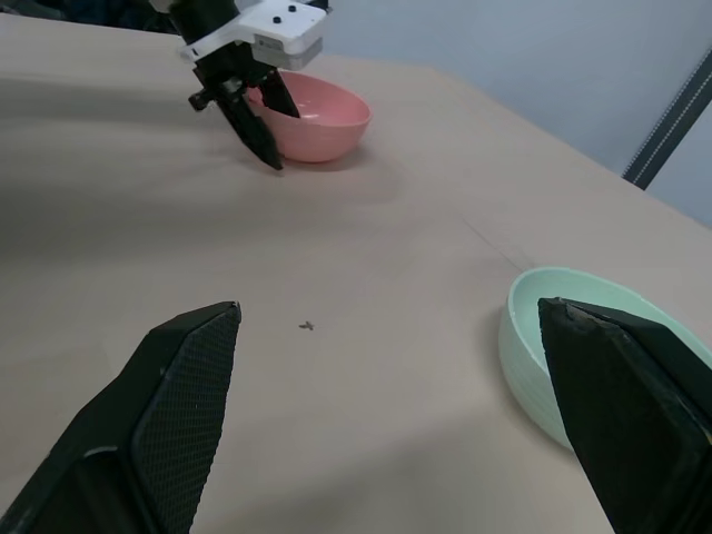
Q: So how much further back is point (x=288, y=334) than point (x=137, y=406), then? Round it.
A: 8 inches.
Q: Point (x=203, y=456) is how far from point (x=691, y=139)? Round it.
A: 40 inches.
Q: Point (x=691, y=139) vs point (x=625, y=362), which is nearer the lens?
A: Point (x=625, y=362).
Q: Can you estimate how far point (x=355, y=166) is from point (x=288, y=334)? Round it.
A: 9 inches.
Q: Camera-to-point (x=203, y=456) range? Round it.
A: 3 inches.
Q: Point (x=355, y=166): more than 38 inches from the lens or not?
A: Nope.
Q: I'd like the distance from the camera to point (x=455, y=414). Round it.
A: 9 inches.
